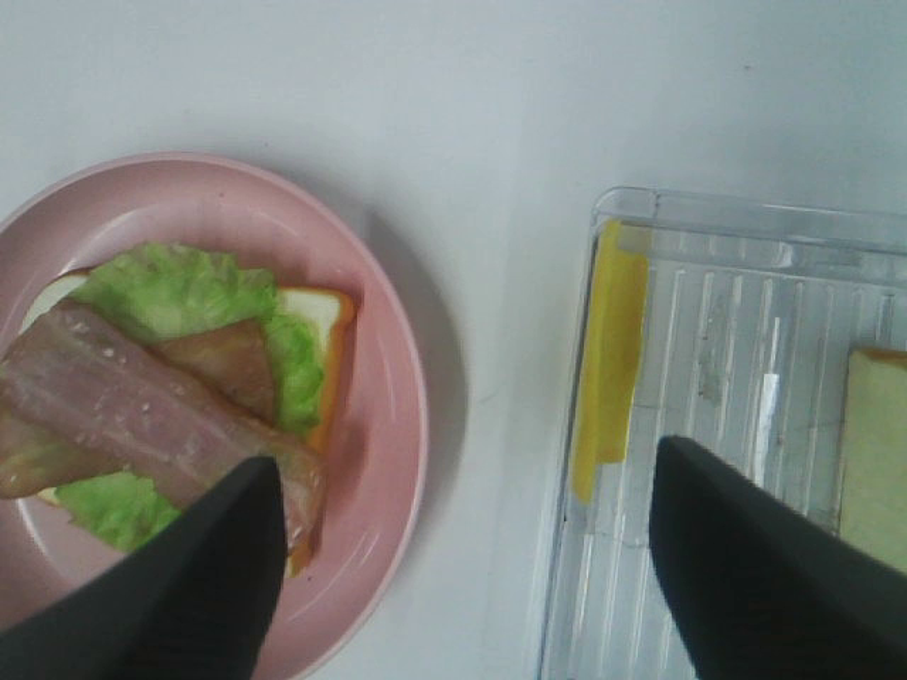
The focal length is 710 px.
Projected onto the approach axis, the distance from the fingertips to the sandwich at pixel 172,384 comes to 141 millimeters.
To grasp the sandwich at pixel 172,384, the jaws have to slide left.
